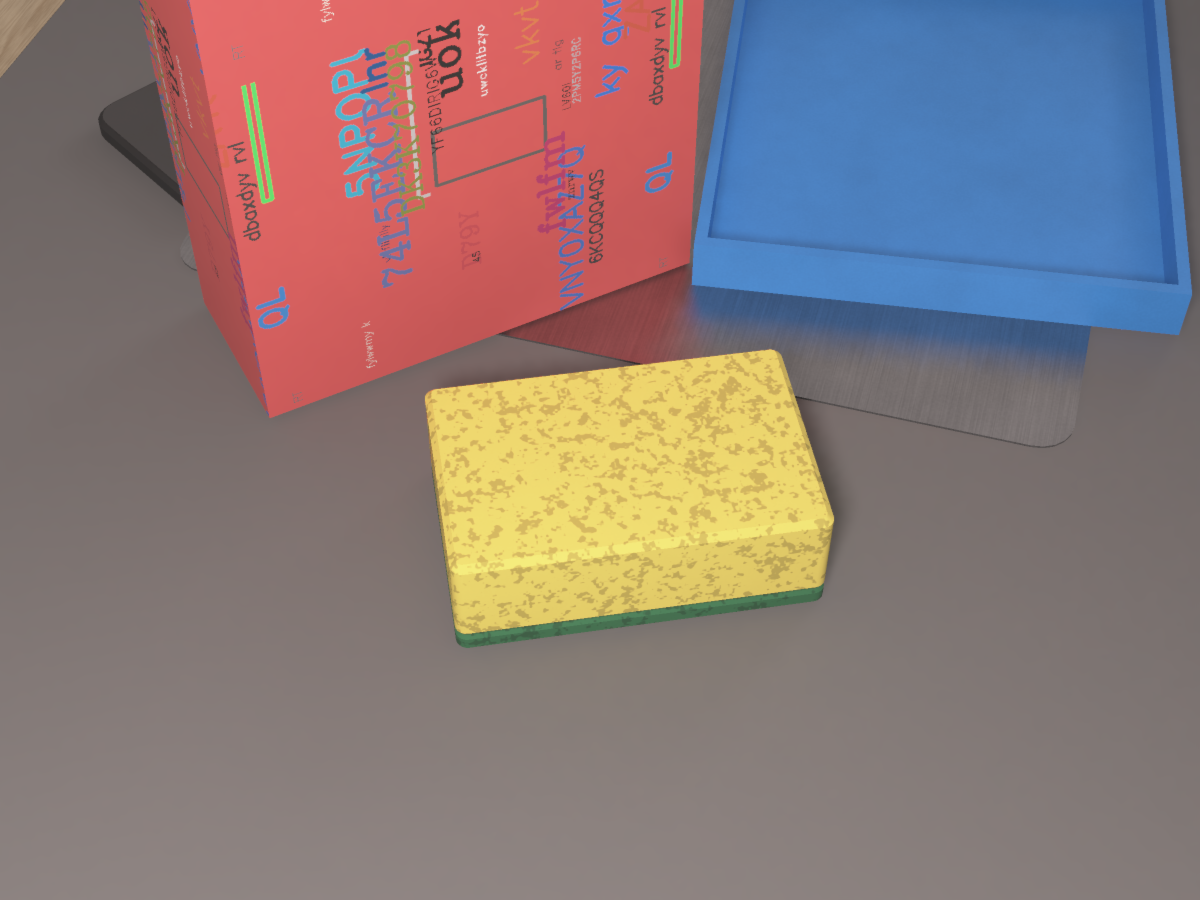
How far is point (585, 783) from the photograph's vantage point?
0.515m

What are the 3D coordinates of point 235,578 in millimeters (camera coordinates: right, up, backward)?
(-110, -39, -562)

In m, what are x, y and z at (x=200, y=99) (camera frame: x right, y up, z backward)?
(-0.111, 0.097, -0.516)

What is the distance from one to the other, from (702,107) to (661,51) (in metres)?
0.136

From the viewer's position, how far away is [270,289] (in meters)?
0.565

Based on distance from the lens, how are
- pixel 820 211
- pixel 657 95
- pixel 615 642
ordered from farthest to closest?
1. pixel 820 211
2. pixel 657 95
3. pixel 615 642

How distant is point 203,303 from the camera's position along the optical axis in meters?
0.640

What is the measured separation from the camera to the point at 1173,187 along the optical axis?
65.2 cm

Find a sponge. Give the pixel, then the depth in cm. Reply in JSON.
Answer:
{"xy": [625, 497], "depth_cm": 53.4}

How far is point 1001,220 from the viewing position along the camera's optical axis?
664mm

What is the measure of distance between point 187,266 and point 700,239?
0.180m

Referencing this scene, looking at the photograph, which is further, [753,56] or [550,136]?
[753,56]

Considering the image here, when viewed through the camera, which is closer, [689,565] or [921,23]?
[689,565]

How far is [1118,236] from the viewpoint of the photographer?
65.9cm

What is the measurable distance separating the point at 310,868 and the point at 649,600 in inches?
4.82

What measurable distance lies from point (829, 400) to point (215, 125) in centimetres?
21.8

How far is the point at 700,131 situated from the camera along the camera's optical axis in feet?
2.300

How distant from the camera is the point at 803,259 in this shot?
2.066 feet
